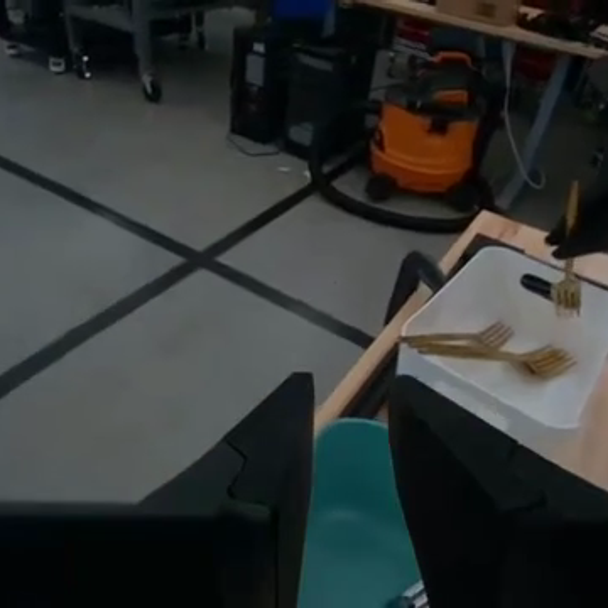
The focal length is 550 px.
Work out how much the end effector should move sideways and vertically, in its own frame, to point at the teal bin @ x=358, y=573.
right by 1.9 cm, down by 21.5 cm

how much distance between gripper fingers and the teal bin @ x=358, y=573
27.3 cm

